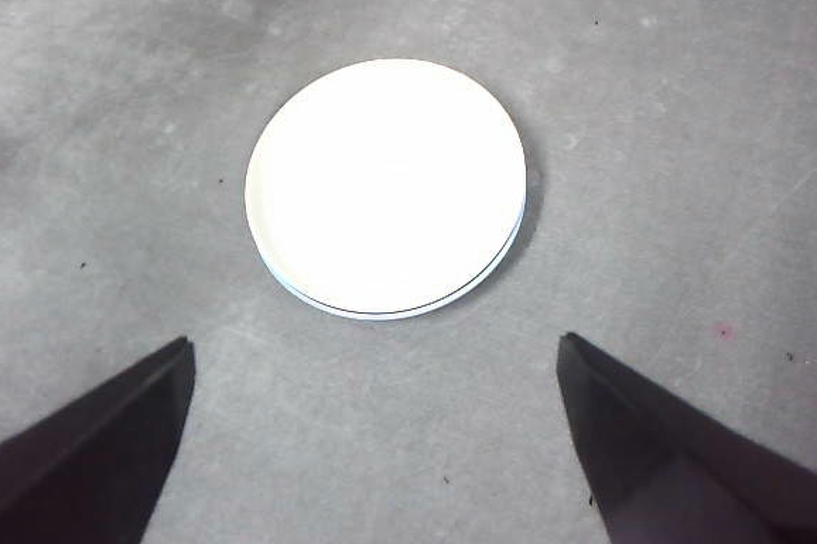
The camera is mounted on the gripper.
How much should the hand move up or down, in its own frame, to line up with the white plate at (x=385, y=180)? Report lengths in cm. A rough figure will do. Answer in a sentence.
In the gripper's frame, the vertical correction needed to align with the white plate at (x=385, y=180) is 9 centimetres down.

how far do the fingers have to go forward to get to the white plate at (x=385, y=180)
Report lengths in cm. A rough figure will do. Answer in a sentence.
Only counting the approach direction, the white plate at (x=385, y=180) is forward of the fingertip plane by 35 centimetres.

